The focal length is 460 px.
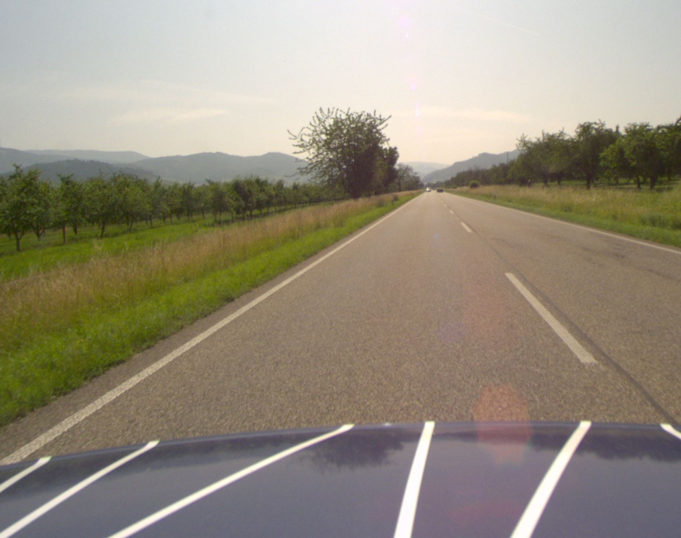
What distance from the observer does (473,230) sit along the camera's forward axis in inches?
644

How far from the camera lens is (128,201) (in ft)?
135

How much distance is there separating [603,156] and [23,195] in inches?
1849

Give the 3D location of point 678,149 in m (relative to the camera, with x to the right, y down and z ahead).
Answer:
(27.27, -9.30, 31.94)

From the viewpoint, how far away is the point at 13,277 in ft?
79.0

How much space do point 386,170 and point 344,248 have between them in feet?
159

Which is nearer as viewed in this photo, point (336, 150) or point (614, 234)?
point (614, 234)

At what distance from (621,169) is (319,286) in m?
42.9

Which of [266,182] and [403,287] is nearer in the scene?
[403,287]

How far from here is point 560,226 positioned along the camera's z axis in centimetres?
1578

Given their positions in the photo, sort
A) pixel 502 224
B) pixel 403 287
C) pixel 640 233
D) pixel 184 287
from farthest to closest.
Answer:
pixel 502 224
pixel 640 233
pixel 184 287
pixel 403 287

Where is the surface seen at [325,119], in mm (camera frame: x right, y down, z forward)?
(-1506, -16262, 49854)

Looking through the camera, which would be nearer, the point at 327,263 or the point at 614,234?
the point at 327,263

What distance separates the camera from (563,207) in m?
24.3

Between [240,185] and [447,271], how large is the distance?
5164 centimetres

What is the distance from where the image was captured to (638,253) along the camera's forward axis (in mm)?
9266

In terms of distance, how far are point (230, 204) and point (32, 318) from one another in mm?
45728

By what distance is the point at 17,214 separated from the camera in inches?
1224

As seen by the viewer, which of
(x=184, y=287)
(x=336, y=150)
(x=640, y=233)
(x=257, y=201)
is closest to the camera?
(x=184, y=287)

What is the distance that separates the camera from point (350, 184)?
159ft

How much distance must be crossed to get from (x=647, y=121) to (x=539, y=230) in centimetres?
3704

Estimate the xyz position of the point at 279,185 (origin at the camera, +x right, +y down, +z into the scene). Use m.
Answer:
(-9.80, -14.11, 79.75)

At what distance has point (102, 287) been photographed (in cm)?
959
